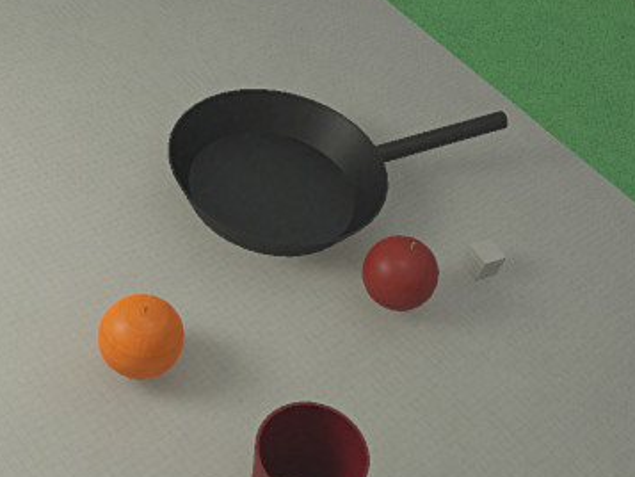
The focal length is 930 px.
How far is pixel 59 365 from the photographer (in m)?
0.816

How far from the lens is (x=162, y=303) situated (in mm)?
807

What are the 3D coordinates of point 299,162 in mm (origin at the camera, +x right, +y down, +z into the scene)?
(-20, -86, 1064)

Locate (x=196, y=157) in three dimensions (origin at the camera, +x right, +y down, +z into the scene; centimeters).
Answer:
(-13.4, -9.0, 103.1)

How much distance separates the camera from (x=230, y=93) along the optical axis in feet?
3.463

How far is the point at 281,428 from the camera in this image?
0.735 meters

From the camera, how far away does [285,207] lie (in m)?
1.010

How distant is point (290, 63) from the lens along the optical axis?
1.195 m

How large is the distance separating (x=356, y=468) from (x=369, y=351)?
202 mm

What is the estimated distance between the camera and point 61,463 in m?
0.754

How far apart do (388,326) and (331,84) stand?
15.02 inches

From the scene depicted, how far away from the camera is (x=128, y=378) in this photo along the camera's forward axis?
0.807 metres

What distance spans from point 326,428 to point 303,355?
153 millimetres

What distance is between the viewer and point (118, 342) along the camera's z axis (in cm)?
77.9

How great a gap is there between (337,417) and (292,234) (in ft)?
0.977

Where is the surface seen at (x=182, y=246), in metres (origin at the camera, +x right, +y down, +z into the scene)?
(-0.137, 0.008, 0.944)
